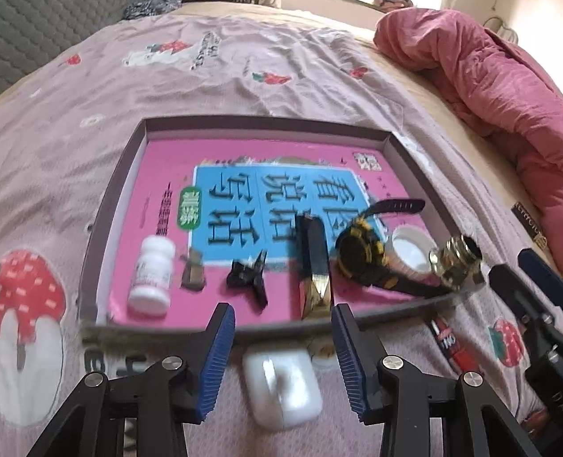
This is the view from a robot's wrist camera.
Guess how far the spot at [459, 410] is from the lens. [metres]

I'd say 0.052 metres.

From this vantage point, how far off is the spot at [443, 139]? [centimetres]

Approximately 46.4 centimetres.

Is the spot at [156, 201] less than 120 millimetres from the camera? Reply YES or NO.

NO

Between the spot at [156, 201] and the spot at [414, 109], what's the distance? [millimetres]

Best guess: 468 millimetres.

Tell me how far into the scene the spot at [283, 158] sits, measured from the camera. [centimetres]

Approximately 28.7 centimetres.

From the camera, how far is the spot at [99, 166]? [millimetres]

Around 235 millimetres.

